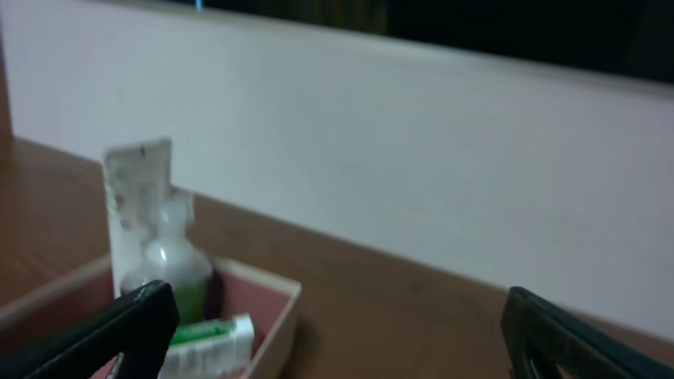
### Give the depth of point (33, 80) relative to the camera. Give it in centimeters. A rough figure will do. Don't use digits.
Eighty centimetres

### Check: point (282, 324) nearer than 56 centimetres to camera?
Yes

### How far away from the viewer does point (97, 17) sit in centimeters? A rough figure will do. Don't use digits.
Seventy centimetres

